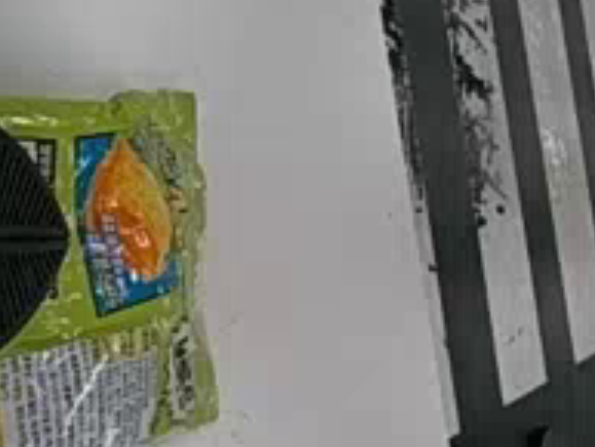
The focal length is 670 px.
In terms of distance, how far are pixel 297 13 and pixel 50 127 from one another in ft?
0.841

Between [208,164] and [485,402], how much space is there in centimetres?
205.0

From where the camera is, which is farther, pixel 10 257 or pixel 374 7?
pixel 374 7

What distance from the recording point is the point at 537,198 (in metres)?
2.812

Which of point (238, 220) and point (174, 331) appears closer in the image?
point (174, 331)

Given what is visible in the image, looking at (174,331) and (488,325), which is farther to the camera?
(488,325)

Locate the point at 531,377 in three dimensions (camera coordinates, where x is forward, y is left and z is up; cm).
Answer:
(251.0, -86.4, -57.3)

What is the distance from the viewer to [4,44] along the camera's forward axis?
0.296 m

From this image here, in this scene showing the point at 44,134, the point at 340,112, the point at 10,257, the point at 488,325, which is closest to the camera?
the point at 10,257

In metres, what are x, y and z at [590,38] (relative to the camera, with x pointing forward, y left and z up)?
(3.714, -1.584, 1.004)

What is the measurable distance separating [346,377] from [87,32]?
26.5cm

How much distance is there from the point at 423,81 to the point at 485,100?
1.497 ft

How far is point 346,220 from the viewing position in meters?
0.470

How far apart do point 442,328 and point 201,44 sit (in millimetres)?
1798

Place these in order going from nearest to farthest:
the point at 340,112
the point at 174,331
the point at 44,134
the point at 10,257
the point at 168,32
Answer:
the point at 10,257, the point at 44,134, the point at 174,331, the point at 168,32, the point at 340,112

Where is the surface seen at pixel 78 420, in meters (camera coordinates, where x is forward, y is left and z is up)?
(0.258, 0.086, -0.078)

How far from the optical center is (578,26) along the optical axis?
11.766 ft

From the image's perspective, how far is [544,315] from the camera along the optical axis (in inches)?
105.38

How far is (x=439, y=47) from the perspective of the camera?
2322 millimetres

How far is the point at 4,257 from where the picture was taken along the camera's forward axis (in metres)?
0.198

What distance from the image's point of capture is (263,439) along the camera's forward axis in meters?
0.379

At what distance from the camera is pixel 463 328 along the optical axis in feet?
7.107

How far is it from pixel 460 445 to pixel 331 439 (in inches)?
70.07
